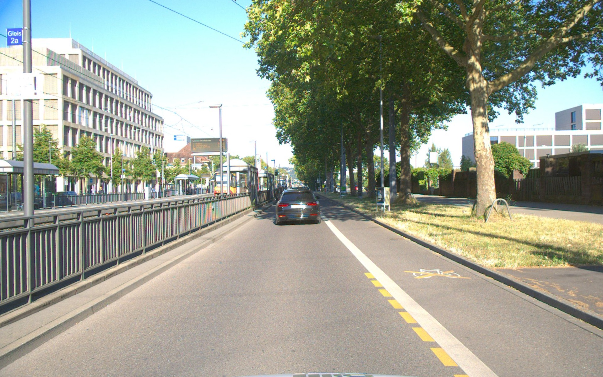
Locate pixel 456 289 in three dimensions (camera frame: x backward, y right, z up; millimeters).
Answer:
(-7691, 2280, -1501)

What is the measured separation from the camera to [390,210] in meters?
26.3

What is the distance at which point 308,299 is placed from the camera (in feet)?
23.0

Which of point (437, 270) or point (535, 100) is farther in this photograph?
point (535, 100)

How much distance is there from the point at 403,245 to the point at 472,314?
6889 mm

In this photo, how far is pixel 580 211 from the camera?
70.5ft

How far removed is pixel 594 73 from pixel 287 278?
18.4 metres

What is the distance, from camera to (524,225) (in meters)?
15.7

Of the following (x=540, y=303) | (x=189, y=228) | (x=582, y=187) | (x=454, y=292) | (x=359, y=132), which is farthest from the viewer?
(x=359, y=132)

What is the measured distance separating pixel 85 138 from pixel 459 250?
68912 mm

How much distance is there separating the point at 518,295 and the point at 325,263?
4070mm

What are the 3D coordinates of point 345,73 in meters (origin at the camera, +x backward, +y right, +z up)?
(-23.21, 1.79, 4.86)

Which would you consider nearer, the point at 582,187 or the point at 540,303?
the point at 540,303

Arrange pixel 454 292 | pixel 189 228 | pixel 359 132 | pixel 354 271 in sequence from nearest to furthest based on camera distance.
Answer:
1. pixel 454 292
2. pixel 354 271
3. pixel 189 228
4. pixel 359 132

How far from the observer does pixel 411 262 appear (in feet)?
34.0

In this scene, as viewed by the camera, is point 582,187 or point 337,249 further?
point 582,187

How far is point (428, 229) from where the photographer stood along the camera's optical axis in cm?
1602

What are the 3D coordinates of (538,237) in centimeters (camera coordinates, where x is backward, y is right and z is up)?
(-1255, 574, -124)

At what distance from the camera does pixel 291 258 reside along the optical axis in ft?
36.2

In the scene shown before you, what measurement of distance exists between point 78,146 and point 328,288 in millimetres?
70298

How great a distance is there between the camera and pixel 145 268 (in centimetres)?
906

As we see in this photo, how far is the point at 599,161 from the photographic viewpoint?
2581cm

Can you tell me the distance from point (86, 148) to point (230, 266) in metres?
67.7
